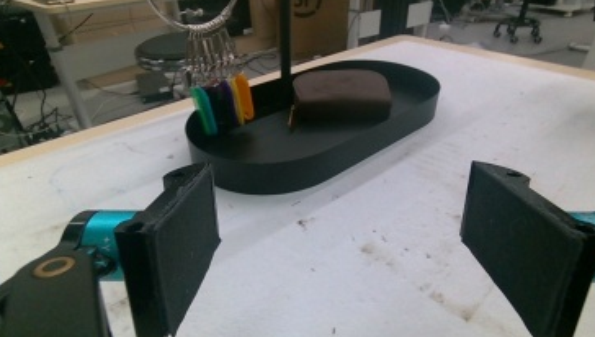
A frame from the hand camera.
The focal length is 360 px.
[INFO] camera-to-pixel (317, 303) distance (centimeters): 19.7
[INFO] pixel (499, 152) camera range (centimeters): 32.5
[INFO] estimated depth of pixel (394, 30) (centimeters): 138.8
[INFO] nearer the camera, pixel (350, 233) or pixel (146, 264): pixel (146, 264)
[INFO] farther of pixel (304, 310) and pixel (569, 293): pixel (304, 310)
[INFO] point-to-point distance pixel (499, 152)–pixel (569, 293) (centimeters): 30.1
